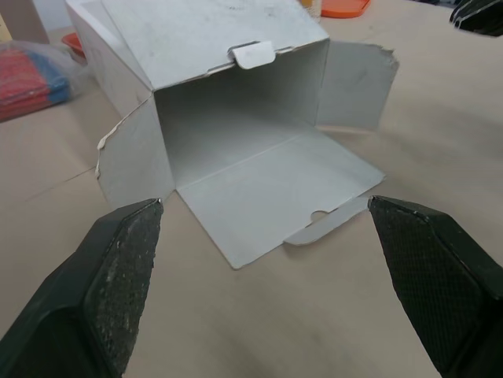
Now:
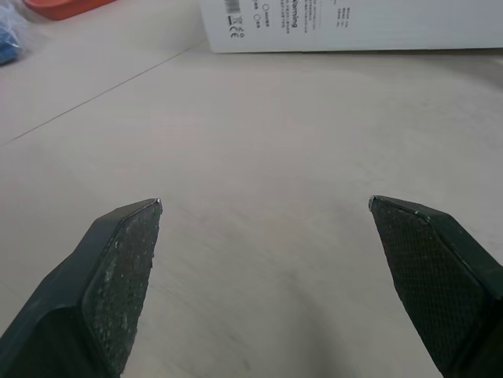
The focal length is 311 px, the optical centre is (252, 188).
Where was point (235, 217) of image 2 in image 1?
[266, 276]
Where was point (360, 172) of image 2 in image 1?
[373, 243]
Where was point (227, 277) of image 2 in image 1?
[260, 332]
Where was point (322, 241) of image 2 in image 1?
[340, 305]
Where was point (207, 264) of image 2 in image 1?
[242, 318]
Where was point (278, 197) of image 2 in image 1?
[303, 260]
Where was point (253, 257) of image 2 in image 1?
[282, 315]
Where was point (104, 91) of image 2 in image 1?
hidden
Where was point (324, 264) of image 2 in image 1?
[342, 327]
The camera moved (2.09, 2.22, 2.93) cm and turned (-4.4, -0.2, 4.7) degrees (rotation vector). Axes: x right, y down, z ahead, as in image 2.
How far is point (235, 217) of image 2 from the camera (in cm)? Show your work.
In image 1: (266, 276)
Lens distortion: small
Corrected for the turn = (266, 276) rotated by (4.4, 0.2, -4.7) degrees = (273, 249)
Shift in x = 273 - 235 = 38 px
Pixels from centre = 273 - 252 = 21 px
Depth = (focal length * move right - pixels from centre * move ahead) / shift = (311 * 2.09 - 21 * 2.93) / 38 = (649.99 - 61.53) / 38 = 588.46 / 38 = 15.5 cm
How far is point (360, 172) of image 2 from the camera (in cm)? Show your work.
In image 1: (373, 243)
Lens distortion: small
Corrected for the turn = (373, 243) rotated by (4.4, 0.2, -4.7) degrees = (376, 209)
Shift in y = 209 - 172 = 37 px
Pixels from centre = 209 - 188 = 21 px
Depth = (focal length * move down - pixels from centre * move ahead) / shift = (311 * 2.22 - 21 * 2.93) / 37 = (690.42 - 61.53) / 37 = 628.89 / 37 = 17.0 cm
